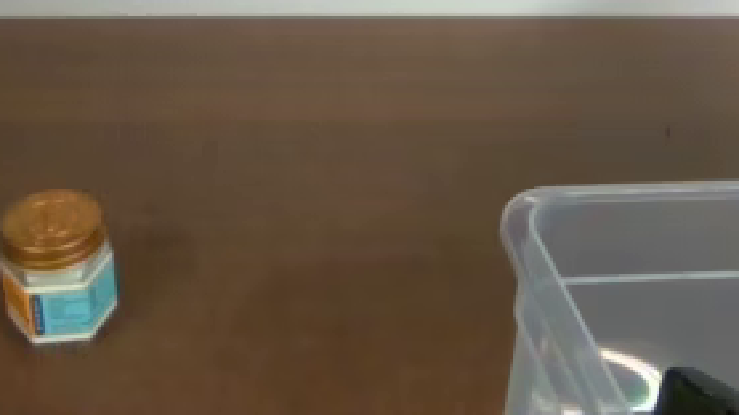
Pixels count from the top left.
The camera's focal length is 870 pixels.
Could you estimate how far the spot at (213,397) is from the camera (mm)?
326

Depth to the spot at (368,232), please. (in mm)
418

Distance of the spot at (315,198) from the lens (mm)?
437

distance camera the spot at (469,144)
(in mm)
490

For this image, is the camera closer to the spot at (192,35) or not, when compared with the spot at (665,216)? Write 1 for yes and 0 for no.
0

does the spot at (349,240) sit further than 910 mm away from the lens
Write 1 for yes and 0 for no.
0

